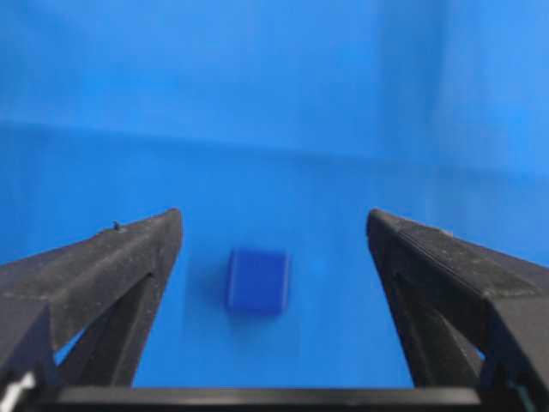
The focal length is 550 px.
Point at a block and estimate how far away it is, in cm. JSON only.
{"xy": [257, 281], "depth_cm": 34.4}
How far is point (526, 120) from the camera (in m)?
0.437
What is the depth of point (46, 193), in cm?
38.8
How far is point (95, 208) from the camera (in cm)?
38.8
